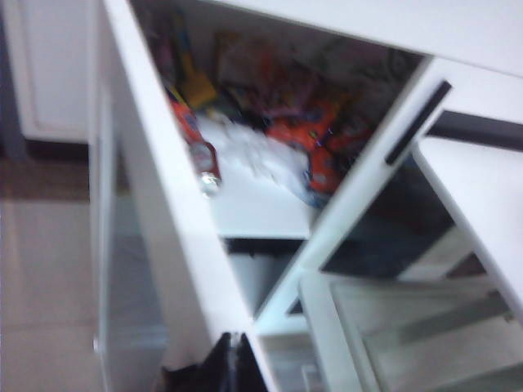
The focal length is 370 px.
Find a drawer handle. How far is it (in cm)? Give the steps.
Position in the image: (445, 86)
Edges: (387, 162), (448, 82)
Size in the image = sqrt((448 - 387)**2 + (162 - 82)**2) = 101 px
Physical size ~ 14.5 cm
Distance from the camera = focal length * physical size / size in the image = 370 * 14.5 / 101 = 53.1 cm
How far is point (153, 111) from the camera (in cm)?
20.6
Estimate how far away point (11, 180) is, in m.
1.214
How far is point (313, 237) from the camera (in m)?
0.733
